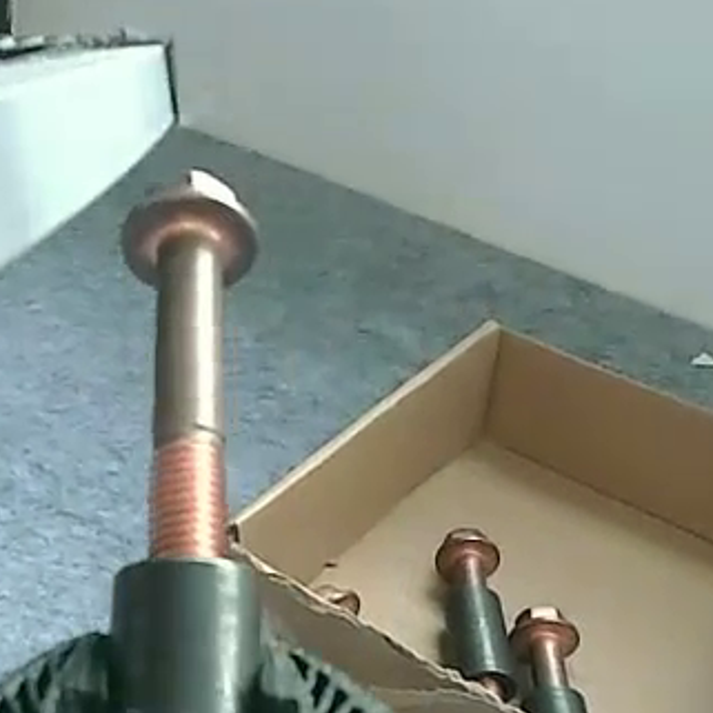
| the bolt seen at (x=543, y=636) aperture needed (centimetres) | 1.9 |
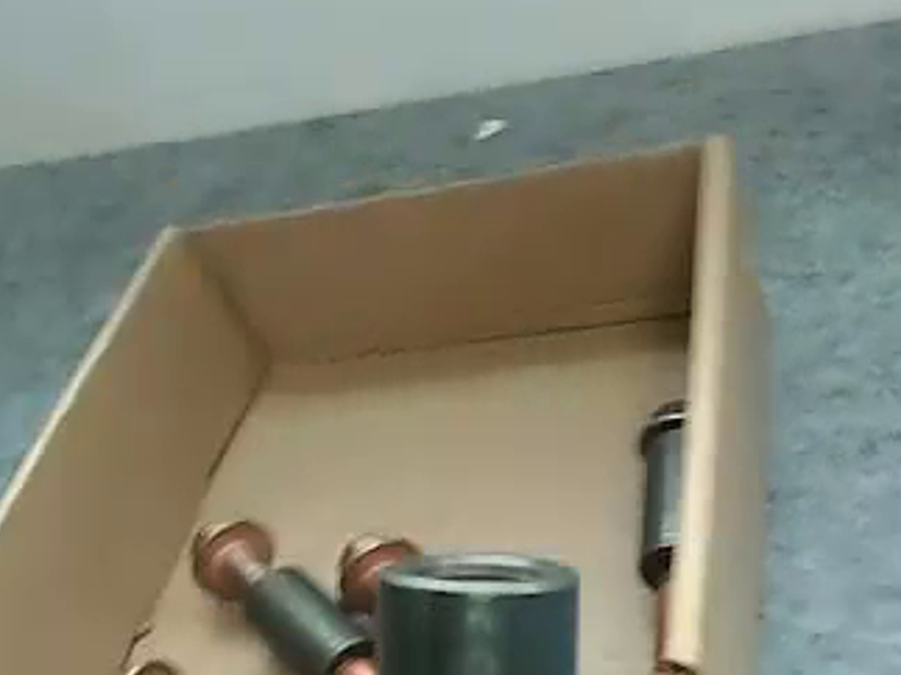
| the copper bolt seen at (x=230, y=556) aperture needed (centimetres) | 1.8 |
